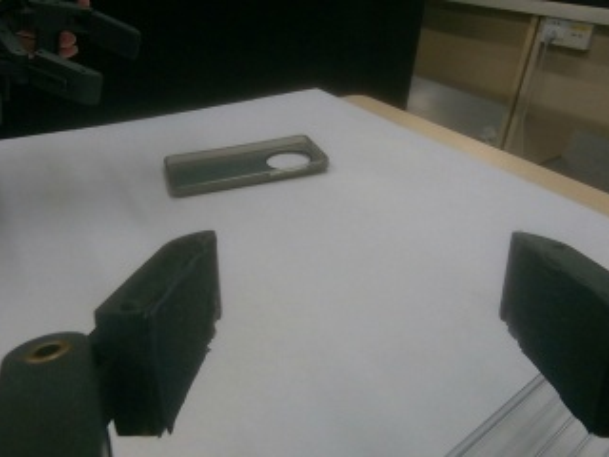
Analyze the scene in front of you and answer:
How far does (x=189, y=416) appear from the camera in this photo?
8.52 inches

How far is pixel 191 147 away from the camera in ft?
1.597

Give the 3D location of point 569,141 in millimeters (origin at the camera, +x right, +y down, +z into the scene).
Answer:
(1386, -453, 2084)

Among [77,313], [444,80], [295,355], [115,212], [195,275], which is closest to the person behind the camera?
[195,275]

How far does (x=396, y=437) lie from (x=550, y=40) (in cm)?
173.5

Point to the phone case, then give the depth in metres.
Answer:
[240,164], 0.450 metres

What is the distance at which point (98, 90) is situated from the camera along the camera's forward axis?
299 millimetres

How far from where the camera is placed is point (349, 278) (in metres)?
0.303

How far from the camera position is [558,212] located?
14.99 inches

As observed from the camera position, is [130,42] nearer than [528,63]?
Yes

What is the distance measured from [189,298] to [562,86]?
184.0 cm

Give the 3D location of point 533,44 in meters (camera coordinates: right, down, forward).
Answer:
(0.876, -0.702, 1.531)

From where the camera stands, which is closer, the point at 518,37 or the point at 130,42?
the point at 130,42

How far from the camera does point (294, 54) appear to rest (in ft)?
4.430

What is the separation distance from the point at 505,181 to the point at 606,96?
136.3 centimetres

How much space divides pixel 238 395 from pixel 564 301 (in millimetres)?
189

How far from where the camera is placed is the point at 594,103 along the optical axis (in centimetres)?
144.5

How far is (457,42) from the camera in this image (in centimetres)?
181.6
